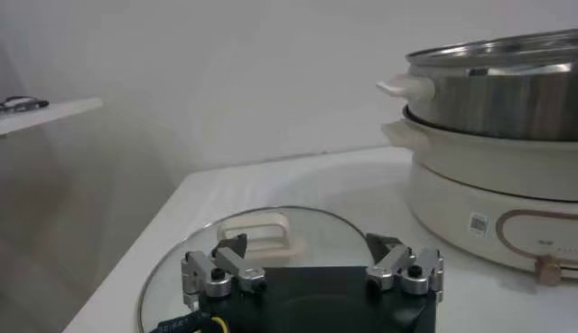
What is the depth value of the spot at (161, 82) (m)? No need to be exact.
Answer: 0.66 m
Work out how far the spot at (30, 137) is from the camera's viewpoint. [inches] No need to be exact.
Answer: 27 in
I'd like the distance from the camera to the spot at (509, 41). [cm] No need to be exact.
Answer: 45 cm
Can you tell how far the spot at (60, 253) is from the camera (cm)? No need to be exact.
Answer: 82 cm
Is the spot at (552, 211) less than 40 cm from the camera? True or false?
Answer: True
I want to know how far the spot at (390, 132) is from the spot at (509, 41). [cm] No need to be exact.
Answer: 26 cm
